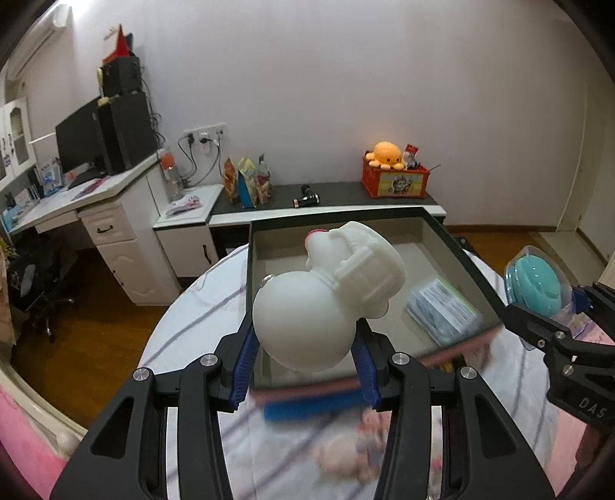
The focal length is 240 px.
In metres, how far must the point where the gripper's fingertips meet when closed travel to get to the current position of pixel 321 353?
0.045

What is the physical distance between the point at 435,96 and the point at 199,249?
1547 millimetres

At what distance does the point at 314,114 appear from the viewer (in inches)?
42.18

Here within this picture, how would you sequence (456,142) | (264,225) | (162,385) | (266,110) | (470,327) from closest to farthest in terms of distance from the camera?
(162,385) < (470,327) < (264,225) < (266,110) < (456,142)

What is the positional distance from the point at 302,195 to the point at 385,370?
3.808 feet

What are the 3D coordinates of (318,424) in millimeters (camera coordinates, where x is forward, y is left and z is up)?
(177, -15, -158)

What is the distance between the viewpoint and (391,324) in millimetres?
255

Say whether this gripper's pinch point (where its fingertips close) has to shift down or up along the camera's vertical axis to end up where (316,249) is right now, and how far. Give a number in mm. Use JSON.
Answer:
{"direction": "up", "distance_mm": 36}

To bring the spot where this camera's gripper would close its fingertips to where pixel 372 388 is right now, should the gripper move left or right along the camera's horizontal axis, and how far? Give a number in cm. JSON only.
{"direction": "right", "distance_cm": 2.4}

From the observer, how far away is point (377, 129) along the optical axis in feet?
3.693

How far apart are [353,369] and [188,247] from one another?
1.078m

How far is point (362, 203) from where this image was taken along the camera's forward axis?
111.2cm

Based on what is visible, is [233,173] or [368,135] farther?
[368,135]

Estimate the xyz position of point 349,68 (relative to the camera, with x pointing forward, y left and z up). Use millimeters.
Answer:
(906, -241, 930)

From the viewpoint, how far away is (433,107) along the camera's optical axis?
3.330 ft

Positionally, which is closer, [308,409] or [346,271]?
[346,271]

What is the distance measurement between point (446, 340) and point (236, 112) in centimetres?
126.2

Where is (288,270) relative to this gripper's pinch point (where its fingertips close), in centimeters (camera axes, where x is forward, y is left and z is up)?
(20.2, 1.9, 1.1)

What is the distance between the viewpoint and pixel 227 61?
2.770ft

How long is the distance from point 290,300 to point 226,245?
3.564 ft

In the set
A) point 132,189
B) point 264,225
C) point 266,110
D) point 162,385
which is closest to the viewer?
point 162,385

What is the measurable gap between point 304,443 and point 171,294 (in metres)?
1.226

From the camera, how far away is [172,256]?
112.1cm

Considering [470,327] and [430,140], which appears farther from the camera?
[430,140]

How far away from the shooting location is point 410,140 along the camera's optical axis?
1.160 metres

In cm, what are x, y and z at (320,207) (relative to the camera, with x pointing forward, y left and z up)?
(107.8, -8.5, 21.0)

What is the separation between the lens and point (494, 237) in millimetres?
1532
